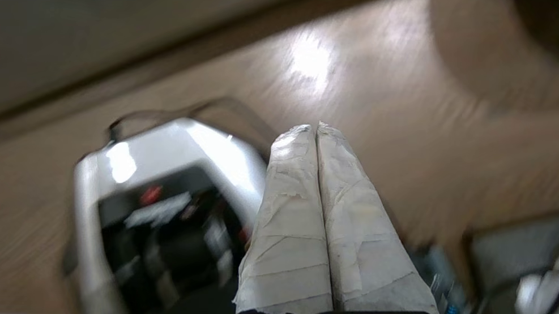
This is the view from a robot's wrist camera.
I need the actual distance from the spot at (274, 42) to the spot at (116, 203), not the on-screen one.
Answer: 530 mm
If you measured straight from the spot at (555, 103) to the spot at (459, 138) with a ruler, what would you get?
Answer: 240 mm
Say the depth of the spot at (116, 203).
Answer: 758 mm
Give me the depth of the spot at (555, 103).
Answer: 886 mm
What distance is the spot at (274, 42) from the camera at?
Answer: 928 mm
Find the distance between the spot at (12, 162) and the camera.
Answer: 1045 mm
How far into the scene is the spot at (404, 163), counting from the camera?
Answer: 936 mm
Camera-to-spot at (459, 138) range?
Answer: 916 mm
